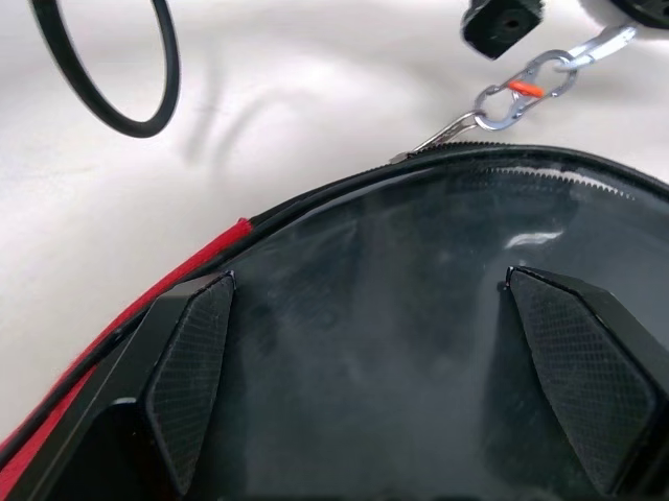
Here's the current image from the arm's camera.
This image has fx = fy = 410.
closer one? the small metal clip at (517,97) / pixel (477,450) The closer one is pixel (477,450).
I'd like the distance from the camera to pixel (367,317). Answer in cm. That's 9.7 cm.
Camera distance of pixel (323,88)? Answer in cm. Estimated at 15.5 cm.
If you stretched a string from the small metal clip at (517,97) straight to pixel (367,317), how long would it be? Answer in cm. I'd say 9.3 cm.
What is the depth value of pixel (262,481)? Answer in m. Roughly 0.080 m.
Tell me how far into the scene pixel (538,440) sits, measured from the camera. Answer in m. Estimated at 0.085 m.
